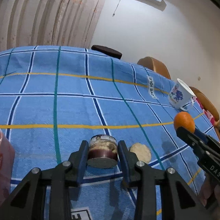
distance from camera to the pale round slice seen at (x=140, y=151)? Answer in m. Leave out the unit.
0.127
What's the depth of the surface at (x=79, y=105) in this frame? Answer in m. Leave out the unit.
0.187
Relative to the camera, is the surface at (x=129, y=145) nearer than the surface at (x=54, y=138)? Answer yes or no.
No.
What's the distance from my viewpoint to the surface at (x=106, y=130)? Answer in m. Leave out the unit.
0.167
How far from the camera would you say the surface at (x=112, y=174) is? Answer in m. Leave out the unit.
0.117
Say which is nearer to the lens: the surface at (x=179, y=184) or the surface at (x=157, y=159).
surface at (x=179, y=184)
